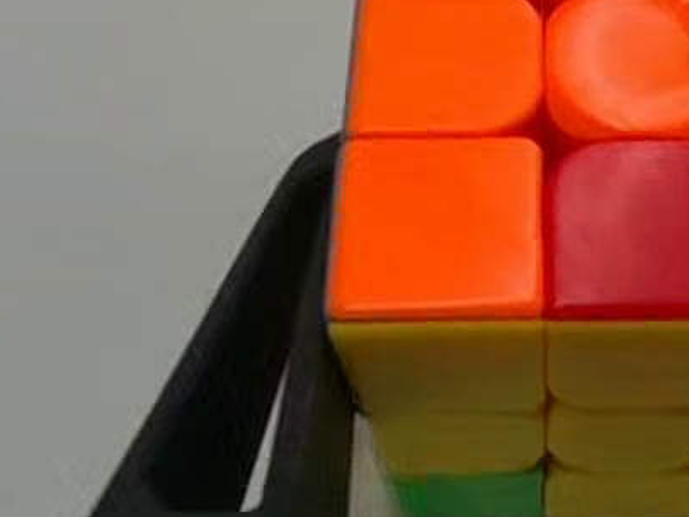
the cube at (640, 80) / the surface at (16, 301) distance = 10.6 cm
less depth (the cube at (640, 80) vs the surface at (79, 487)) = The cube at (640, 80)
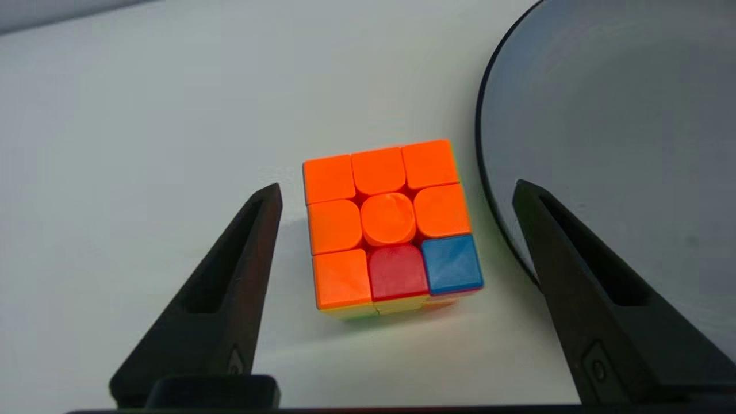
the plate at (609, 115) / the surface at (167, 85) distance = 26.1 cm
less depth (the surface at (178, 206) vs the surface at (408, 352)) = The surface at (408, 352)
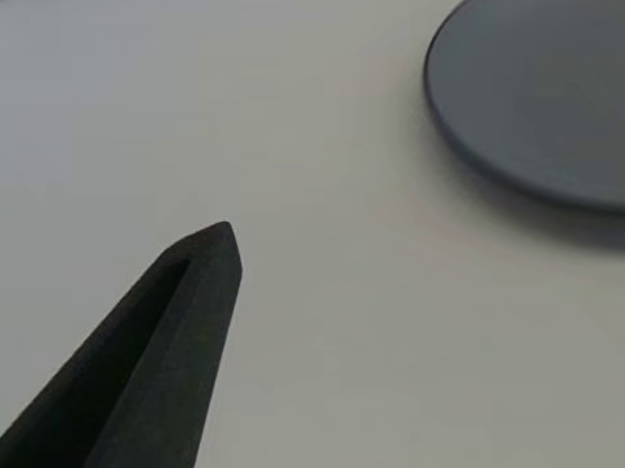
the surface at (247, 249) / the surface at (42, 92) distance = 20.5 cm
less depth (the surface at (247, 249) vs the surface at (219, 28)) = The surface at (247, 249)
